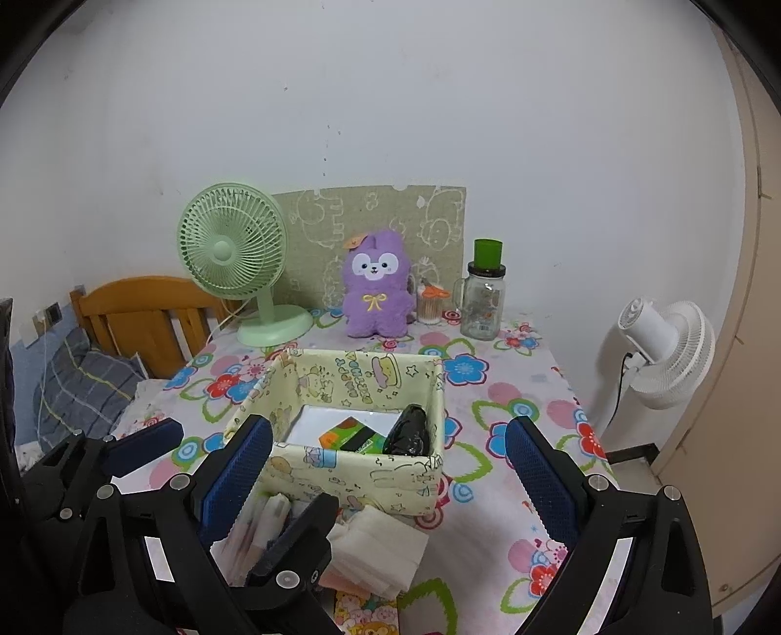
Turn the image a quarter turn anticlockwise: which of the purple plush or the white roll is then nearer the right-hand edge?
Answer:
the white roll
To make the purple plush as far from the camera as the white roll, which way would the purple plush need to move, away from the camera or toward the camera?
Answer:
toward the camera
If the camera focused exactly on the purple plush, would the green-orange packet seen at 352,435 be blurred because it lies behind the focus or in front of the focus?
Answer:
in front of the focus
